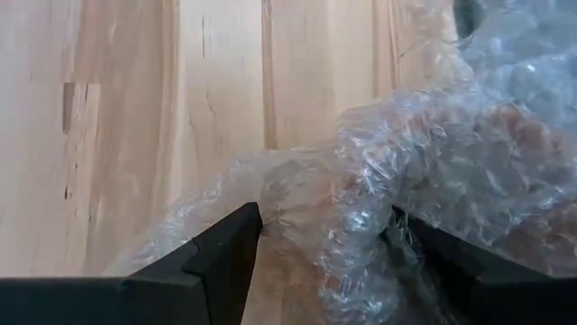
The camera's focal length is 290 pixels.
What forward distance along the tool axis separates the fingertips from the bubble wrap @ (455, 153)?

Approx. 1.2 cm.

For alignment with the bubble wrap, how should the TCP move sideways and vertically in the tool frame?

5.4 cm right and 2.1 cm up, then it's aligned.

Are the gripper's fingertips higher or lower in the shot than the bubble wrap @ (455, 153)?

The gripper's fingertips are lower in the shot.

